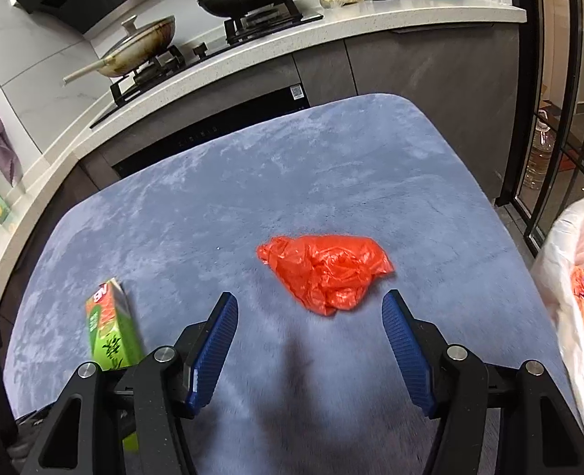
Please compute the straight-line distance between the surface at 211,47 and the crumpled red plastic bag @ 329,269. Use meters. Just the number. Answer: 0.872
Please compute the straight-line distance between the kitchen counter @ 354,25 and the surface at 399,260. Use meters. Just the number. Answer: 0.546
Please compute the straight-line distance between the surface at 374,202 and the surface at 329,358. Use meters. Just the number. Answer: 0.126
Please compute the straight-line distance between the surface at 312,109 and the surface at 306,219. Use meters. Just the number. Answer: 0.198
